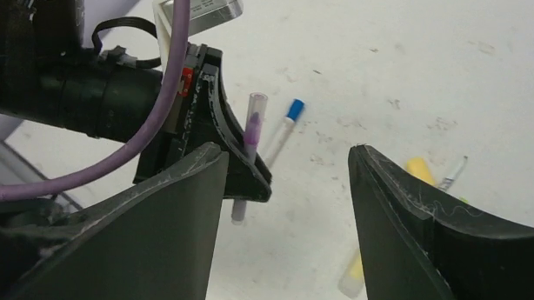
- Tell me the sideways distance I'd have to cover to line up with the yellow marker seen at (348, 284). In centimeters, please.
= right 6.6
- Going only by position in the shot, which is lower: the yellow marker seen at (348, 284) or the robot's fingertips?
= the yellow marker seen at (348, 284)
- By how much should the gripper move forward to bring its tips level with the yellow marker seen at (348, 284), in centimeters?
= 3.4
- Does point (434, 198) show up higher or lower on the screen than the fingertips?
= lower
